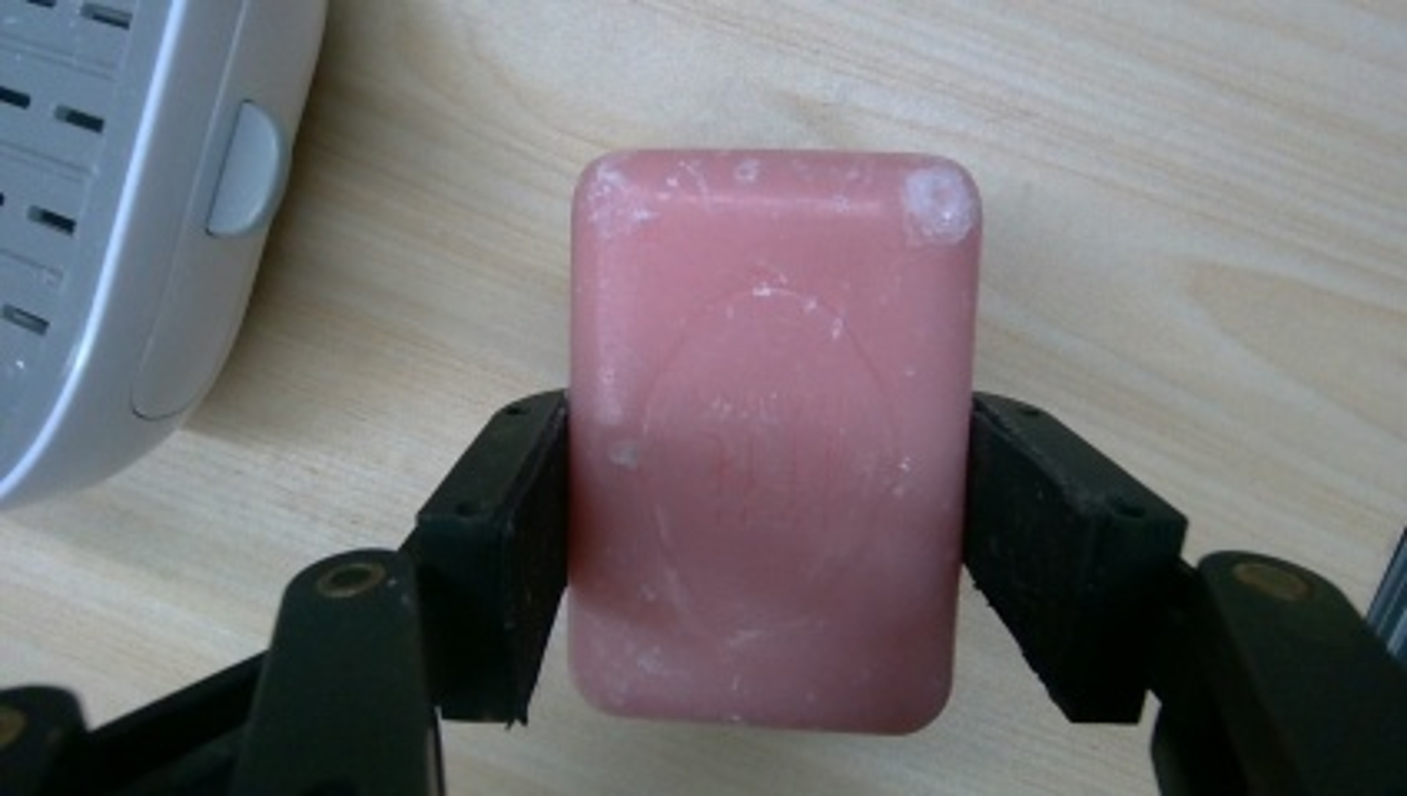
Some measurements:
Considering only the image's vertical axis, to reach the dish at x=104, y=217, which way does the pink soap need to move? up
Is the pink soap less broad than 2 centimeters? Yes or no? no
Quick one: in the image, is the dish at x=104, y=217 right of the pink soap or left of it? left
